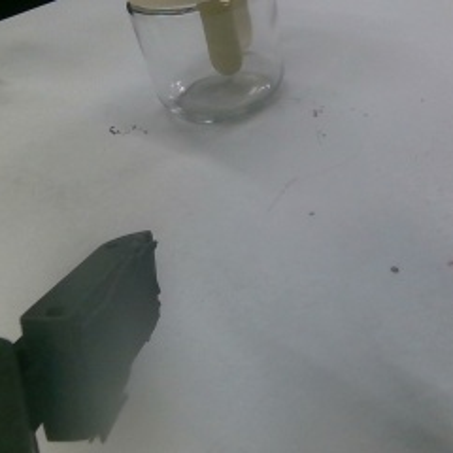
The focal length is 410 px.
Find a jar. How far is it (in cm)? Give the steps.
Position in the image: (204, 61)
Edges: (146, 62), (282, 62)
Size in the image = 282 − 146 = 136 px
Actual size ≈ 8.1 cm
Distance = focal length × actual size / size in the image = 410 × 8.1 / 136 = 24.4 cm
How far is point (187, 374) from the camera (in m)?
0.140
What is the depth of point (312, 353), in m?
0.139
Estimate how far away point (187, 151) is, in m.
0.235
